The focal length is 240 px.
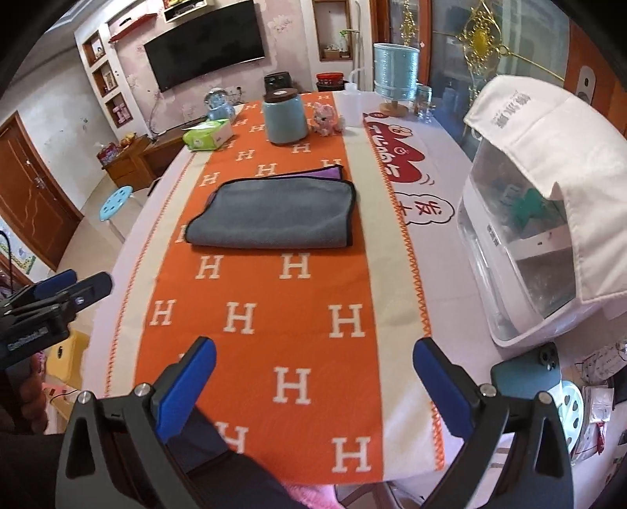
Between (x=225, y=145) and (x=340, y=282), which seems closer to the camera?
(x=340, y=282)

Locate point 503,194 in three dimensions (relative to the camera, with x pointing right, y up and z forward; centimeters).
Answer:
(26.5, 10.6, 24.7)

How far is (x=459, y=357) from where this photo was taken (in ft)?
0.857

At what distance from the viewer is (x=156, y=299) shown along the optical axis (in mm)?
356

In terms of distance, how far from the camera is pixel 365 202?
42.0 centimetres

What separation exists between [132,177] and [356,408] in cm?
278.0

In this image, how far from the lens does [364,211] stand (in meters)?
0.408

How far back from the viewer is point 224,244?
384 mm

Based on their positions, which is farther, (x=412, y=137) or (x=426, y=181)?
(x=412, y=137)

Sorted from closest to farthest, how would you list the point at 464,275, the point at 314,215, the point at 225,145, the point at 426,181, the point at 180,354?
the point at 180,354 → the point at 464,275 → the point at 314,215 → the point at 426,181 → the point at 225,145

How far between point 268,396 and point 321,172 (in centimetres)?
41.6

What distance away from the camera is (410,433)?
22.0cm

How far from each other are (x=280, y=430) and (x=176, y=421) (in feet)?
0.721

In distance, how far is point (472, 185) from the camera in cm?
26.8

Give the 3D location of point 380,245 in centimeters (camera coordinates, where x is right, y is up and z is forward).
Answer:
(10.3, 3.8, 36.7)

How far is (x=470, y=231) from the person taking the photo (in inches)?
13.35

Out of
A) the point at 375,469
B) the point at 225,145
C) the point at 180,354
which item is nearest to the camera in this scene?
the point at 375,469

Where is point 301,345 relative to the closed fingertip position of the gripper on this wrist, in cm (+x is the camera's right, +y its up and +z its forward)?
(-1.8, -6.1, 16.8)

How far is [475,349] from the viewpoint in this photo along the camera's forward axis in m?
0.262

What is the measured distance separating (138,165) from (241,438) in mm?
2604

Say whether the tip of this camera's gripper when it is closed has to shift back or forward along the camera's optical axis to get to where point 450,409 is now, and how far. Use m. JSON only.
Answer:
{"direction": "back", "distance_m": 0.060}

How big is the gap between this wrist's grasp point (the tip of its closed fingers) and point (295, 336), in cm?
18.4

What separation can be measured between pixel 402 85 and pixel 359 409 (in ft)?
2.589

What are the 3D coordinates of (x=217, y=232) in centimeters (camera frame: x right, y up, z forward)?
(-16.7, 6.3, 38.4)

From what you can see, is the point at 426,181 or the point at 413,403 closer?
the point at 413,403

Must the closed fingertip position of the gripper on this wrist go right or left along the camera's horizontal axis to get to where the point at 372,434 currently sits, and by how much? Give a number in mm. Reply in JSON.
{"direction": "right", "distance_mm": 67}

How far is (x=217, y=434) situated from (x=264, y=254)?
28.1 centimetres
